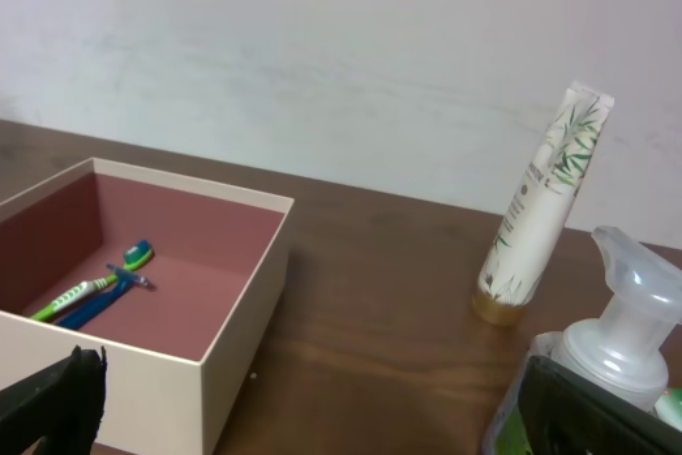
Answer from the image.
How far does the TCP still need to travel forward to reach the level of the toothbrushes @ (86, 290)?

Estimated 21.4cm.

lateral delta fingertips to the toothbrushes @ (86, 290)

Close to 18.0cm to the left.

Relative to the gripper, is the bottle @ (627, 326) on the left? True or false?

false

